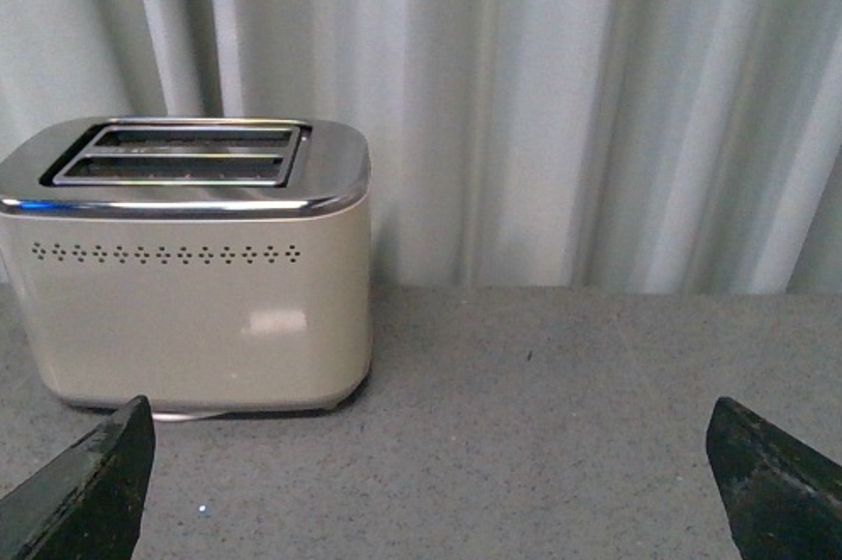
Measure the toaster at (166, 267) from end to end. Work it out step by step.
Real span ≈ 23.6 cm
Opposite edges: (5, 267), (368, 267)
Span in pixels = 368 − 5 = 363 px
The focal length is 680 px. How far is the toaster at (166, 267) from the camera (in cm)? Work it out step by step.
Depth = focal length × real span / span in pixels = 680 × 23.6 / 363 = 44.2 cm
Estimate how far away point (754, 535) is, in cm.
8.8
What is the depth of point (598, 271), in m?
0.693
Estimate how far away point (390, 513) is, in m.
0.427
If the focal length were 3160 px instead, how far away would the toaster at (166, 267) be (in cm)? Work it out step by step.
Depth = focal length × real span / span in pixels = 3160 × 23.6 / 363 = 205.4 cm
